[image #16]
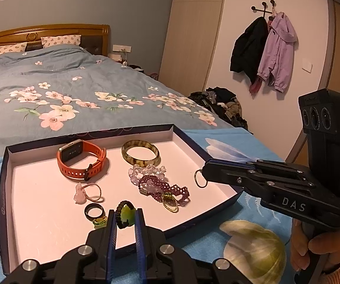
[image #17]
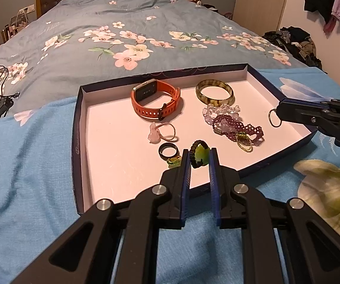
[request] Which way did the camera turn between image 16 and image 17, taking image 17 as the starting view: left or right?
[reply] right
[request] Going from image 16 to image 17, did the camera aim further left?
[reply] yes
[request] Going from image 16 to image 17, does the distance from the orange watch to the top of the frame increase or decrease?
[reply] decrease
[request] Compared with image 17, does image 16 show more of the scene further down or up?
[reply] up
